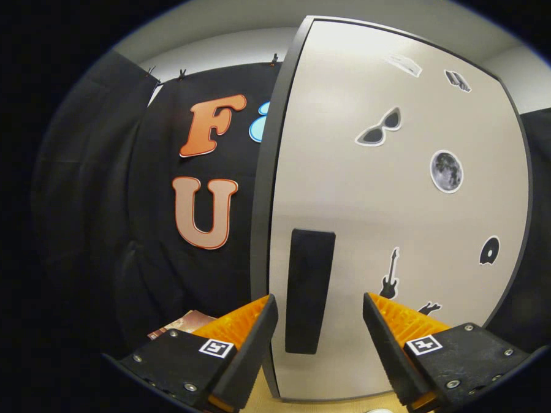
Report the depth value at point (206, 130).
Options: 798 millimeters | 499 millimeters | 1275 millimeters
798 millimeters
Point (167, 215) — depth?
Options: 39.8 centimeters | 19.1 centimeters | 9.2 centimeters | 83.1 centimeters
83.1 centimeters
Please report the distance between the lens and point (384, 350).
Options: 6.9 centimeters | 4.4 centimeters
6.9 centimeters
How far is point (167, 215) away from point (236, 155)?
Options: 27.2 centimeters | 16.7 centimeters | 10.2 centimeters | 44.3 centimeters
44.3 centimeters
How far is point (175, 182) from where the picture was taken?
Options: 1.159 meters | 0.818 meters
0.818 meters
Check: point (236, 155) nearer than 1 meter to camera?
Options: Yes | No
Yes
